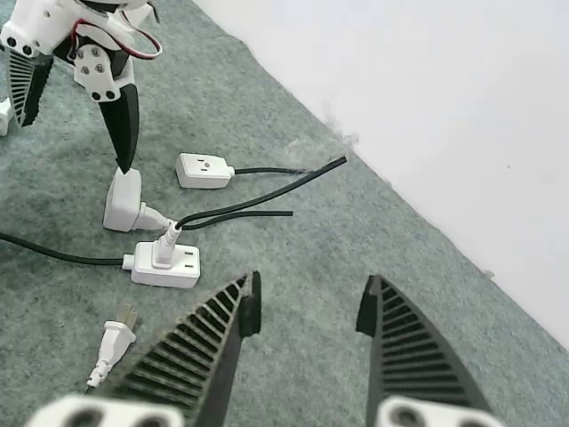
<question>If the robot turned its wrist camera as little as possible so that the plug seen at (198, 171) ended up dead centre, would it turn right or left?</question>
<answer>Left</answer>
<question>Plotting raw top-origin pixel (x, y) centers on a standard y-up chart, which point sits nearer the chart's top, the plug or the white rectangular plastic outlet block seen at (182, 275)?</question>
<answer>The white rectangular plastic outlet block</answer>
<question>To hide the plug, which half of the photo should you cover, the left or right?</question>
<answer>Left</answer>
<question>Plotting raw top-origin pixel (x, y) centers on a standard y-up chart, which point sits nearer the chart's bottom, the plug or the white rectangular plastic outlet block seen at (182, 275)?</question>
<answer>The plug</answer>
